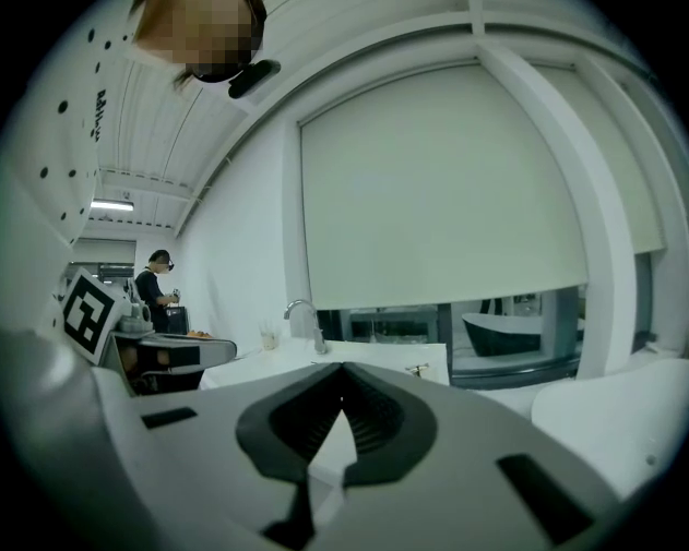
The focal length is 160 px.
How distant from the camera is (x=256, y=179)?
3.799 ft

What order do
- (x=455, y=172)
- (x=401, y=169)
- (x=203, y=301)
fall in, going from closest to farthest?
(x=455, y=172) < (x=401, y=169) < (x=203, y=301)

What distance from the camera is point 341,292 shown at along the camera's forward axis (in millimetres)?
940

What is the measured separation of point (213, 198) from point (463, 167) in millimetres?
2565

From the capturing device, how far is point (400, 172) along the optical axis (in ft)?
2.516

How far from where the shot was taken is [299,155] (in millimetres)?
1169

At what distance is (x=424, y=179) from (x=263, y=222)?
1.029m

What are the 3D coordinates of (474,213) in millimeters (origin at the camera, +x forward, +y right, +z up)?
(599, 580, 282)

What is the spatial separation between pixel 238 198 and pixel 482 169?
1.791 meters

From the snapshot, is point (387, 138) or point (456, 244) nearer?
point (456, 244)

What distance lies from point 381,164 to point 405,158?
5.38 inches

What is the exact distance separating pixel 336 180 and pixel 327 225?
300mm

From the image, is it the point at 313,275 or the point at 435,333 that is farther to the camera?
the point at 313,275

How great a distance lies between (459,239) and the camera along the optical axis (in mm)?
639

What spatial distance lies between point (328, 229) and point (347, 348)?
68.7 cm

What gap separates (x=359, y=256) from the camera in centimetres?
88.3

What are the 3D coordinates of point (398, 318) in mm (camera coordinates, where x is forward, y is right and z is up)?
(1285, 439, -349)

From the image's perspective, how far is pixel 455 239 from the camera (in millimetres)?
646

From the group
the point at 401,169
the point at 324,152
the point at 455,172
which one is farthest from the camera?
the point at 324,152

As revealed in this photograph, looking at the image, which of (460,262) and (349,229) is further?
(349,229)

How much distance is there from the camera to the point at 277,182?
1.006 metres

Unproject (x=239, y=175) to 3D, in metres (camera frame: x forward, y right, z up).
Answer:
(1.332, -1.040, 1.003)

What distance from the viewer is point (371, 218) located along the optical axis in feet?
2.783
